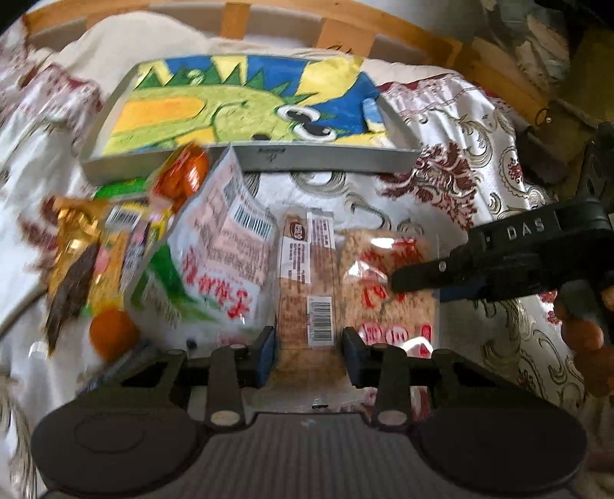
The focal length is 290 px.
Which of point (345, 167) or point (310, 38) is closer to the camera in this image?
point (345, 167)

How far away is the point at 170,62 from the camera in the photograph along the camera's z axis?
30.7cm

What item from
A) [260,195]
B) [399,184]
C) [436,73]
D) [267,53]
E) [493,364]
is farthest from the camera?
[436,73]

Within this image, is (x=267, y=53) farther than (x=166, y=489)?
Yes

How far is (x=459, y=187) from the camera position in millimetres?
309

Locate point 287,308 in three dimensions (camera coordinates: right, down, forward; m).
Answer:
(-0.011, 0.022, 0.147)

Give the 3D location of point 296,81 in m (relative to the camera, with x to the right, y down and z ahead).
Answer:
(-0.019, -0.285, 0.371)

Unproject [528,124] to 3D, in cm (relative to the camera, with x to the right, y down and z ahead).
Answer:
(37.8, -24.4, 33.3)

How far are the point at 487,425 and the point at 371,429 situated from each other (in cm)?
2.8

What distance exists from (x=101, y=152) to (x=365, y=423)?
324mm

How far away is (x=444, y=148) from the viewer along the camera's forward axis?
0.349 m

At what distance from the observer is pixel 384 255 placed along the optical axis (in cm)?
18.5

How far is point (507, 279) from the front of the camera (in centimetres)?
16.2

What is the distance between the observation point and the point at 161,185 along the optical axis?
0.196m

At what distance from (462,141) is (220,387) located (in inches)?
18.42

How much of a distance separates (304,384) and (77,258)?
177 millimetres

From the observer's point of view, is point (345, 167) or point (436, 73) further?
point (436, 73)

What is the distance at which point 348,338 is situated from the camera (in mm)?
129

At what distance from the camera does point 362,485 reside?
0.040 meters

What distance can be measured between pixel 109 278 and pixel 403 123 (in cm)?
34.6

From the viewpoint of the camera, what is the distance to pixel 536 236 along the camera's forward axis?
100 mm

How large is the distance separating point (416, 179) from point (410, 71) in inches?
12.13

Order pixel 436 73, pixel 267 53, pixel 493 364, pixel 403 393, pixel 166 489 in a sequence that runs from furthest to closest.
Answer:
pixel 436 73 → pixel 267 53 → pixel 493 364 → pixel 403 393 → pixel 166 489
